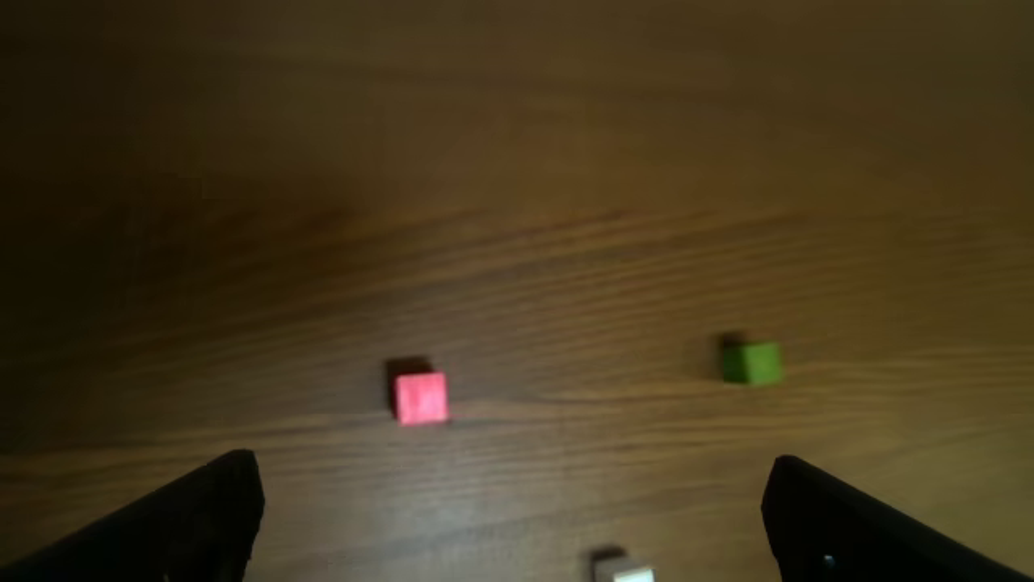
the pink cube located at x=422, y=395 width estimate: 3 centimeters
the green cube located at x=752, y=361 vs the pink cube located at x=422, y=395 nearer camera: The pink cube
